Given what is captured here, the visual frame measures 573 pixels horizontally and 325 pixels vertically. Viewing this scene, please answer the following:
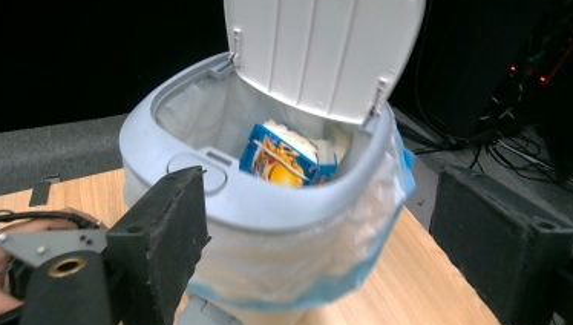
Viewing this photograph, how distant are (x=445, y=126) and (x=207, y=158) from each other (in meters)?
1.686

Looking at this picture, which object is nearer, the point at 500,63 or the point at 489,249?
the point at 489,249

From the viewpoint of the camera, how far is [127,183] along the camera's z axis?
0.774 feet

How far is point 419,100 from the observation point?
166.8 centimetres

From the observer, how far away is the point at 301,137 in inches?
13.88

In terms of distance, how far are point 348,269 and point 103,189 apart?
0.418 m

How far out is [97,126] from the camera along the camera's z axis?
1546 millimetres

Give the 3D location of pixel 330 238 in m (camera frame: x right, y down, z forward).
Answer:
(0.029, 0.050, 0.218)

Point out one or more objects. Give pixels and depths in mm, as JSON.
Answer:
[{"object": "bin", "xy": [273, 207], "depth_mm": 198}, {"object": "carton", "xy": [284, 157], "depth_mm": 348}]

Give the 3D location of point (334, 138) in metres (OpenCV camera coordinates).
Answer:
(0.052, -0.025, 0.355)

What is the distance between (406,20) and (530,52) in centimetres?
177.8

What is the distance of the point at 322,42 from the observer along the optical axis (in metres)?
0.280

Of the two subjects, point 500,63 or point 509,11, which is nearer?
point 509,11

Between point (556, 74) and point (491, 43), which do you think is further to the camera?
point (556, 74)

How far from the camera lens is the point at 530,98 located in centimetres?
174.5

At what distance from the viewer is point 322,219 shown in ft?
0.671

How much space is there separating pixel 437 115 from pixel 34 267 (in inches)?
67.57

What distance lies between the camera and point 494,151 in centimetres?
174.4
